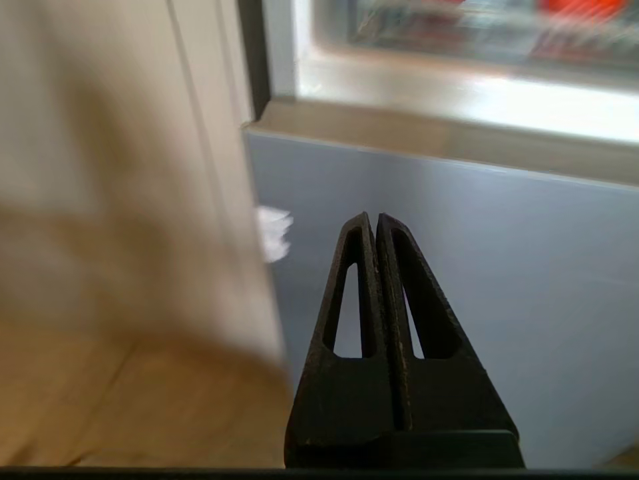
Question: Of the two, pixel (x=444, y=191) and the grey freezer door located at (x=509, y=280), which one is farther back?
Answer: the grey freezer door located at (x=509, y=280)

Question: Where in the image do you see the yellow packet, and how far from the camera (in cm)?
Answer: I'd need a view that shows the yellow packet, and this one doesn't.

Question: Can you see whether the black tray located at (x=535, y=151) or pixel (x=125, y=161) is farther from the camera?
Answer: I can't see the black tray here.

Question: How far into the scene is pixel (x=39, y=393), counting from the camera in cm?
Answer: 103.9cm

